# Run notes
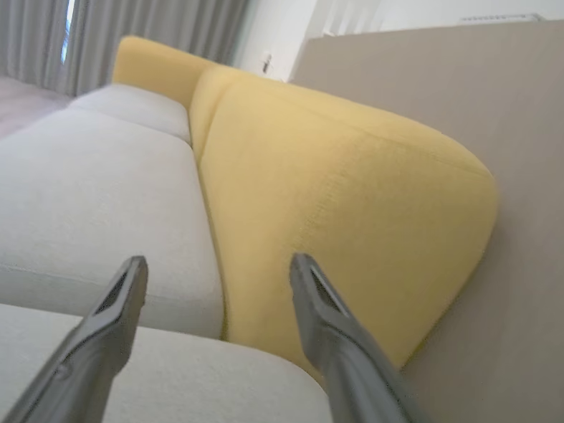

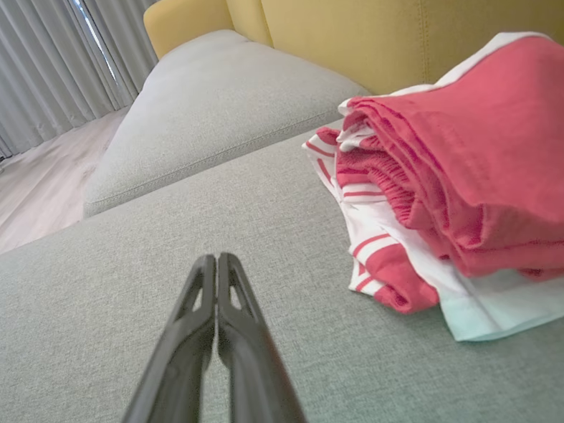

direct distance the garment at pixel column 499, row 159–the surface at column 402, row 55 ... 47.2 cm
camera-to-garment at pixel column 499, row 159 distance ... 16.6 cm
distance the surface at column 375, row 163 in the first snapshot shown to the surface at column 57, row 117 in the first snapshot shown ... 107.7 cm
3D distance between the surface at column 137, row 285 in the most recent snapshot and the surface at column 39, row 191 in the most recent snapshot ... 214.9 cm
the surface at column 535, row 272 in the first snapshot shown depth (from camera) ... 53.8 cm
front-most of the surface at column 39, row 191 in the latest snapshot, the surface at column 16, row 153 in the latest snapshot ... the surface at column 39, row 191 in the latest snapshot
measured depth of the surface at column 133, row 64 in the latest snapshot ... 327.6 cm
